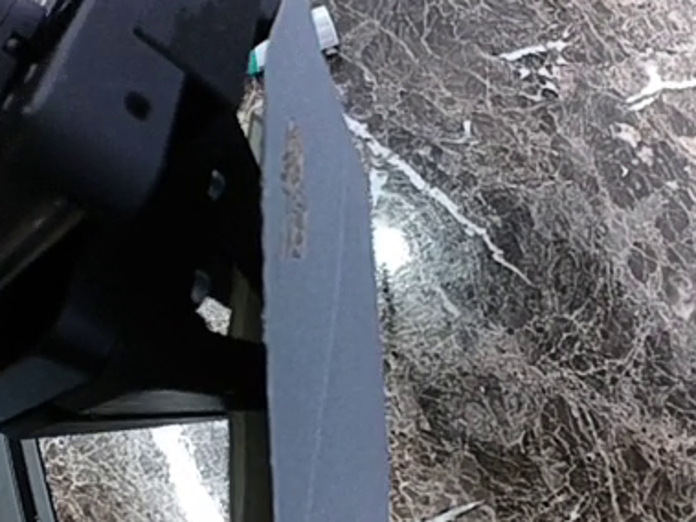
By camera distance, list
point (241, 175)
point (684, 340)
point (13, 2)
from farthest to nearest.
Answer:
point (684, 340)
point (241, 175)
point (13, 2)

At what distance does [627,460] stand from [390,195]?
0.160m

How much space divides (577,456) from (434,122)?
0.174 metres

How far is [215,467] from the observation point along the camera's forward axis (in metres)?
0.256

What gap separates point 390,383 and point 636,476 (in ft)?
0.366

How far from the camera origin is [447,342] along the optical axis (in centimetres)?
26.5

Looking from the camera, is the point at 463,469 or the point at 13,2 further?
the point at 463,469

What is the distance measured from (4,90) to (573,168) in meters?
0.270

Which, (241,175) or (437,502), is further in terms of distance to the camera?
(437,502)

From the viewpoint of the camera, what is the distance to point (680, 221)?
0.271m

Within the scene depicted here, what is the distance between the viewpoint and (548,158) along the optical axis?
0.295m

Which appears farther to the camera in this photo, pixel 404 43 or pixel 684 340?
pixel 404 43

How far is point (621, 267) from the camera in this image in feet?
0.875

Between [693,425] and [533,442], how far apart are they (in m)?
0.071

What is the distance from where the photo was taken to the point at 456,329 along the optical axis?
10.49 inches

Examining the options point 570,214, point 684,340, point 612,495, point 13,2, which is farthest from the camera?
point 570,214

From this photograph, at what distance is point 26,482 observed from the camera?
264 millimetres

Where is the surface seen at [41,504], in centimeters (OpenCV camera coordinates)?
(-14.5, 11.6, 25.9)

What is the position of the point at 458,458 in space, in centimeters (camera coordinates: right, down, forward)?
(4.5, 7.9, 24.4)

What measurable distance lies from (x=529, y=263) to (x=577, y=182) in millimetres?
50

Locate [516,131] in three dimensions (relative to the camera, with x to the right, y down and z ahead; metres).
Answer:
(0.085, -0.065, 0.304)

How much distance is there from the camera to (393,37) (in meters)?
0.342

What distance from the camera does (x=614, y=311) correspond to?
0.850ft
